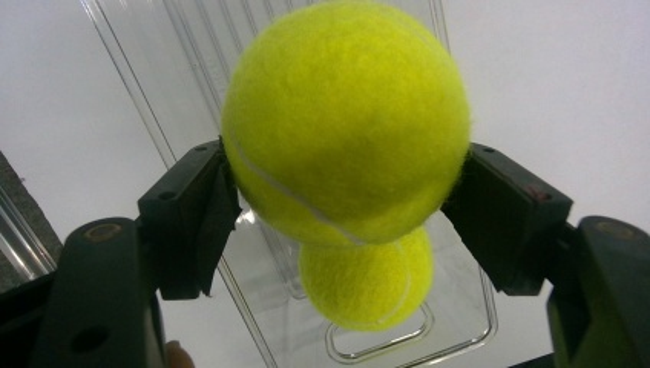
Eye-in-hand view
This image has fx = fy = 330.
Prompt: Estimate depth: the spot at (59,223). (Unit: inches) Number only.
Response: 7.2

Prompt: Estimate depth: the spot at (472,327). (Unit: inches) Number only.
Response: 9.5

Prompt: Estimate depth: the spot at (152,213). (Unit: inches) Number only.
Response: 2.6

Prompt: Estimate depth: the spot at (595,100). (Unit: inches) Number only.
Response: 7.8

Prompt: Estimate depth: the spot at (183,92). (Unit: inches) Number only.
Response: 6.7

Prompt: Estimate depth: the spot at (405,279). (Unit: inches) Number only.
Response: 5.6

